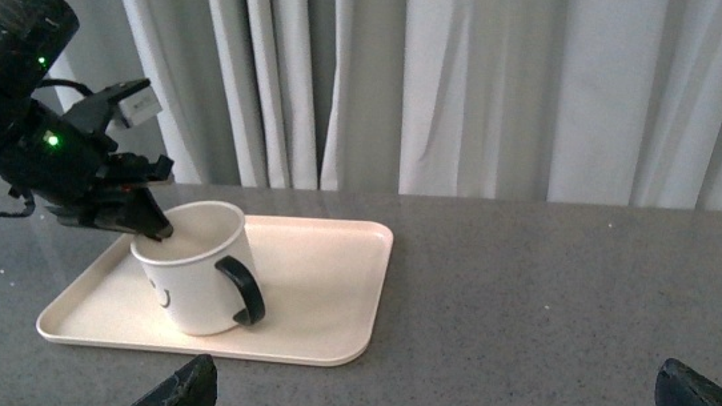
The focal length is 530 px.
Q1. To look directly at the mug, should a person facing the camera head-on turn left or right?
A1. right

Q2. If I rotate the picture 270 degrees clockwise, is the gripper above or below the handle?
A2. above

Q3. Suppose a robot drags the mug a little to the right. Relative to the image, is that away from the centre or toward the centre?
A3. toward the centre

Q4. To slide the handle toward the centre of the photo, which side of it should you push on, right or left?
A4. left

